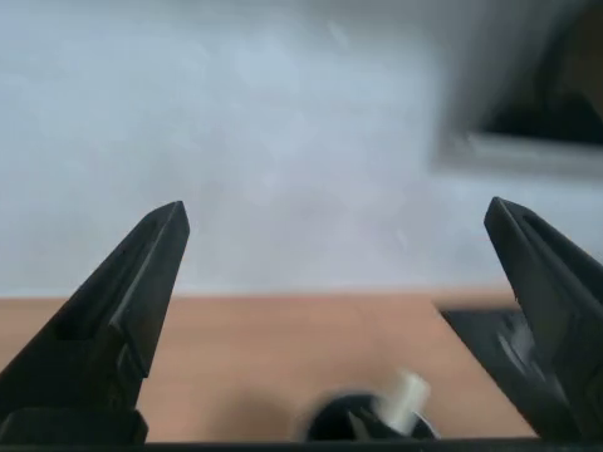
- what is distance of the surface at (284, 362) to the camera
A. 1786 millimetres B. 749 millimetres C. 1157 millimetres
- B. 749 millimetres
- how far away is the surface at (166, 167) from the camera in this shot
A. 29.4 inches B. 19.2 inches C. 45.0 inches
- A. 29.4 inches
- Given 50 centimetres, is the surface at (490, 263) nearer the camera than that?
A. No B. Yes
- A. No
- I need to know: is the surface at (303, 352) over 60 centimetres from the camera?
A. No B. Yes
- B. Yes
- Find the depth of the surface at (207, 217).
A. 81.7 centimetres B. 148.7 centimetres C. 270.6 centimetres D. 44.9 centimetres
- A. 81.7 centimetres
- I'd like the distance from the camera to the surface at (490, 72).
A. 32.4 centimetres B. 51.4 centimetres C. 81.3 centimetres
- C. 81.3 centimetres
